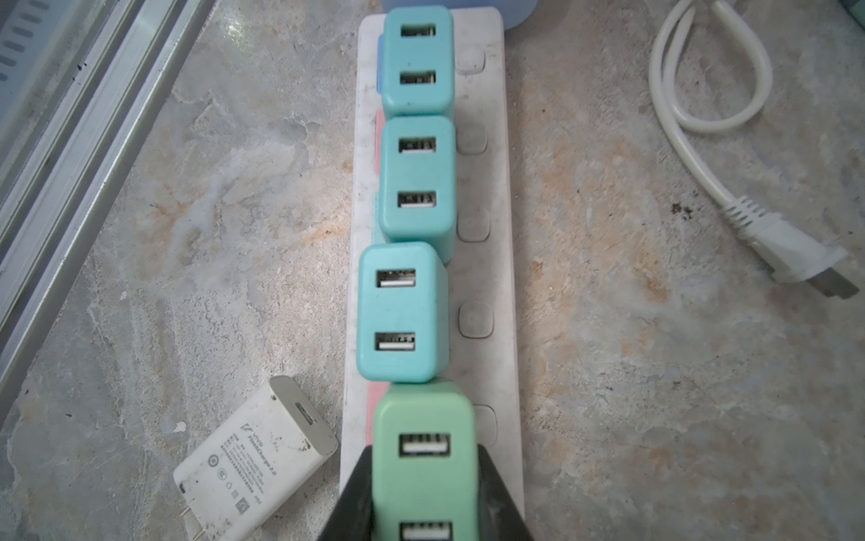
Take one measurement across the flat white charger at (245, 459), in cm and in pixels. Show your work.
Real span ≈ 4.6 cm
Endpoints: (216, 429), (285, 501)
Span in the image = √((285 − 216)² + (501 − 429)²) = 100 px
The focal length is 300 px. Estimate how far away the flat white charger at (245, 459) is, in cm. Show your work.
Depth = focal length × real span ÷ span in the image = 300 × 4.6 ÷ 100 = 13.8 cm
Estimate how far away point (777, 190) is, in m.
0.18
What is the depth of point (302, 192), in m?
0.19
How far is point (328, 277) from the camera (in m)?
0.18
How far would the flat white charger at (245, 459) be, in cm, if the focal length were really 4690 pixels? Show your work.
Depth = focal length × real span ÷ span in the image = 4690 × 4.6 ÷ 100 = 215.7 cm
